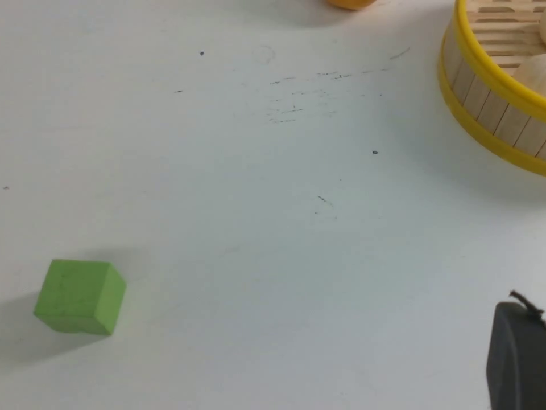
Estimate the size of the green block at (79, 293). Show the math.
Actual size ≈ 4.3 cm
Endpoints: (76, 333), (83, 260)
Size in pixels = √((83 - 76)² + (333 - 260)²) = 73 px
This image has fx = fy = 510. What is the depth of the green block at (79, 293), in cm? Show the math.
Distance = focal length · actual size / size in pixels = 510 · 4.3 / 73 = 30.0 cm
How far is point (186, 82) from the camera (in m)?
0.425
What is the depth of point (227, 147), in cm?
39.4
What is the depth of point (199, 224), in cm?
35.6
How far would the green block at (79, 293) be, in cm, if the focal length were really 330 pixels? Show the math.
Distance = focal length · actual size / size in pixels = 330 · 4.3 / 73 = 19.4 cm
